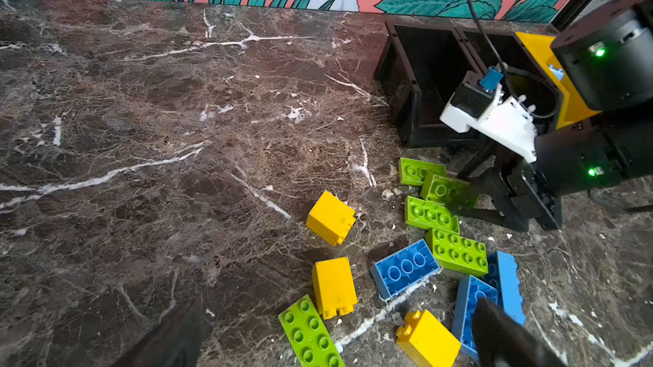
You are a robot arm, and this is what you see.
Direction to move the gripper sideways, toward the yellow studded plastic brick at <428, 342>: right.
To place the green lego at <322, 363> at the yellow studded plastic brick at <428, 342>, the robot would have to move it horizontally to the right in the image.
